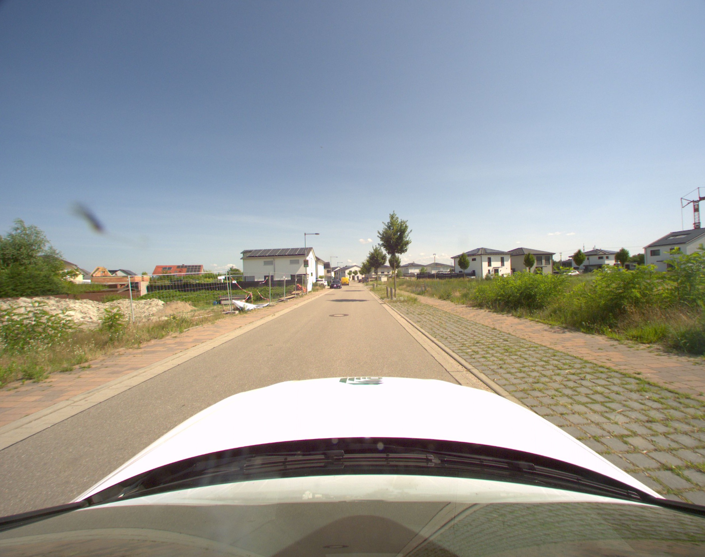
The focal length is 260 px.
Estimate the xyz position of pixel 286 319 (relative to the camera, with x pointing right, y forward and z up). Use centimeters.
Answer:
(-271, 1011, -163)

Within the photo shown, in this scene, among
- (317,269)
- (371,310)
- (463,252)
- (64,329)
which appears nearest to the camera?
(64,329)

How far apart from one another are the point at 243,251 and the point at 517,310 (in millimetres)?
48268

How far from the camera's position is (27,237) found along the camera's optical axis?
30.2m

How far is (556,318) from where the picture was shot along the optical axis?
7.35 meters

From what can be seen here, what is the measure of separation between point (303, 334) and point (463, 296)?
10.2 meters

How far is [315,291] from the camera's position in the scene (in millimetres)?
33480

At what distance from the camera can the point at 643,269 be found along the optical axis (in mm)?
6006

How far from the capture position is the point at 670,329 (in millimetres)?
4836

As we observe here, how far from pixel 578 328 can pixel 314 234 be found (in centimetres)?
2474

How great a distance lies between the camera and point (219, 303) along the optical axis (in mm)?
34924

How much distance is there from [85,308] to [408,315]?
31030 millimetres

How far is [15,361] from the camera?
182 inches

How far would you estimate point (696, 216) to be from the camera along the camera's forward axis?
72.1m

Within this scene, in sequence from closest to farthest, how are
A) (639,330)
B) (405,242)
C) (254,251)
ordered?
(639,330), (405,242), (254,251)

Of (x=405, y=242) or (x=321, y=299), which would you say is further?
(x=321, y=299)

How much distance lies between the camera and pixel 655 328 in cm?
512

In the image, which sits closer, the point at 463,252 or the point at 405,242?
the point at 405,242

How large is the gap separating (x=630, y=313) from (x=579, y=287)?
6.87ft

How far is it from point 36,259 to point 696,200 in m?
138

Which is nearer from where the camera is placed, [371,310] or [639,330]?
[639,330]

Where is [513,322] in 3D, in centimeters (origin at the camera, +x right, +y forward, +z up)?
(461, 779, -131)

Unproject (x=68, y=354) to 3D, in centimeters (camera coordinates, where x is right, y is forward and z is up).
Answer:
(-588, 537, -156)
